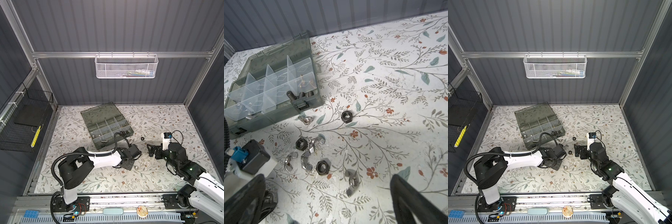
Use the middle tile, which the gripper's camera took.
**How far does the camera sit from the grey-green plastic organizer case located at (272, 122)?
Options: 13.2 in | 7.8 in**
13.2 in

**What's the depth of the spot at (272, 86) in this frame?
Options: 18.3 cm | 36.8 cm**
36.8 cm

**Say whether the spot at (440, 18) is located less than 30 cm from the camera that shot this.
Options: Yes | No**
No

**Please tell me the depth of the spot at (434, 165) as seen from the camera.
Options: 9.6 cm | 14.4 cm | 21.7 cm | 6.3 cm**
21.7 cm

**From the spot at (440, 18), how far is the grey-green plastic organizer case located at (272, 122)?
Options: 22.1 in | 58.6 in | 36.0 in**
22.1 in

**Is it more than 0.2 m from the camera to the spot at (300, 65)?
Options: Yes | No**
Yes

